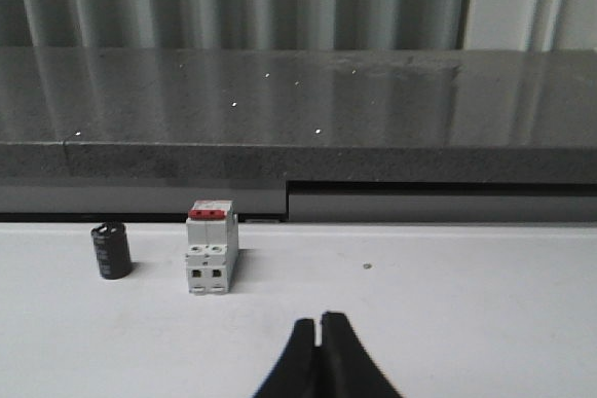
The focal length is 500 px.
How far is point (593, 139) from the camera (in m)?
0.542
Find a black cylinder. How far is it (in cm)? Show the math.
Position in the image: (113, 251)
Edge pixels: (106, 222), (119, 278)
Size in the image = sqrt((119 - 106)**2 + (278 - 222)**2) = 57 px
Physical size ~ 5.4 cm
Depth = focal length * physical size / size in the image = 500 * 5.4 / 57 = 47.4 cm
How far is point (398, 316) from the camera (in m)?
0.433
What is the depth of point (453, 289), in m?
0.467
